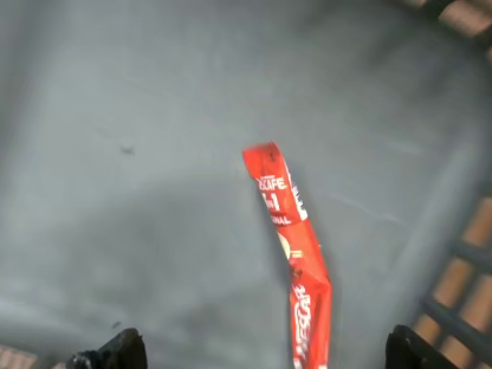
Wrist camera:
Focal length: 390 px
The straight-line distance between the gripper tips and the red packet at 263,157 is 121 mm.
